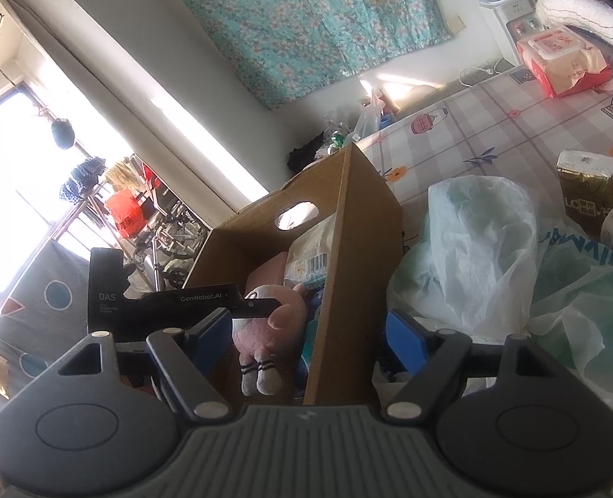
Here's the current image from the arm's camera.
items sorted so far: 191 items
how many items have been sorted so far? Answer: 191 items have been sorted so far.
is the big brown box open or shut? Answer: it's open
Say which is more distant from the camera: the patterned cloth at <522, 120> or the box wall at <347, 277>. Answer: patterned cloth
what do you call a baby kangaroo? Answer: a joey
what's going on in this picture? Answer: a black gripper is held over a table with an open brown box holding a pink stuffed toy and other items, next to some crumpled plastic bags.
